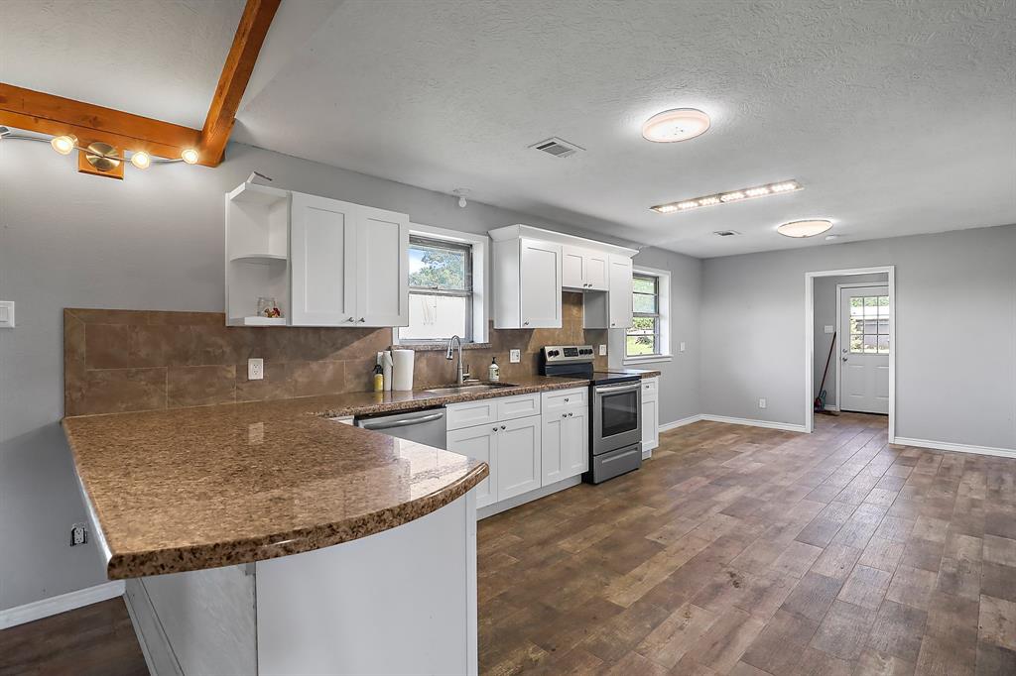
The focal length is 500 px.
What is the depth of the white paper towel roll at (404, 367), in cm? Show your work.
Endpoints: (403, 348), (403, 391)
Physical span ≈ 29.8 cm
Apparent span = 391 - 348 = 43 px
Distance from the camera = focal length × physical span / apparent span = 500 × 29.8 / 43 = 346.5 cm
